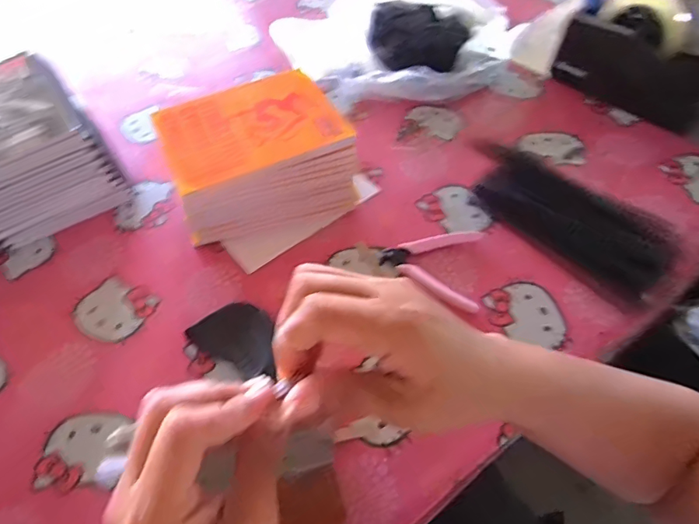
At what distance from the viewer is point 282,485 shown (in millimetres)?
401

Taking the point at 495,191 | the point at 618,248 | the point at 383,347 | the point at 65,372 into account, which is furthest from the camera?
the point at 495,191

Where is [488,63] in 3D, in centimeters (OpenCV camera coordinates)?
(20.0, -28.8, 72.3)

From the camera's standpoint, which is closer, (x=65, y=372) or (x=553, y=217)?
(x=65, y=372)

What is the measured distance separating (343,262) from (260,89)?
0.749ft

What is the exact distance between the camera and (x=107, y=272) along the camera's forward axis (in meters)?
0.529

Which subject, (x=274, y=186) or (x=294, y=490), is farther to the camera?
(x=274, y=186)

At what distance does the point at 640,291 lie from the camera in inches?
20.90

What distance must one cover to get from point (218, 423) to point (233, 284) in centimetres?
35.1

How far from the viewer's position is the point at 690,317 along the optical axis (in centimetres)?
111.2

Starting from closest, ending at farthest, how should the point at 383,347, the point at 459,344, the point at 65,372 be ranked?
the point at 383,347
the point at 459,344
the point at 65,372

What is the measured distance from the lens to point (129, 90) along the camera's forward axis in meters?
0.740

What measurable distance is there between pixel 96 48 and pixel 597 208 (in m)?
0.820

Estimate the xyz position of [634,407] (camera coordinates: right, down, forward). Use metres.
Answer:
(0.173, 0.089, 0.311)

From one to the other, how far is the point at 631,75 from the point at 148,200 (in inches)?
26.30

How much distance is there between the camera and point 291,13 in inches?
33.73

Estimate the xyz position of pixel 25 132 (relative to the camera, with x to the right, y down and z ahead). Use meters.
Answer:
(-0.352, -0.140, 0.500)

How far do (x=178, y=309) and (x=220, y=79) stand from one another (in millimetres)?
413

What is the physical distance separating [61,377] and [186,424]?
1.184ft

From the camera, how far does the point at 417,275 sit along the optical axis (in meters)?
0.524

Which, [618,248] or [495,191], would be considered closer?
[618,248]

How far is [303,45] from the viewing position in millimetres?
791

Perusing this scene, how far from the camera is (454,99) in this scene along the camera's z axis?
27.05 inches
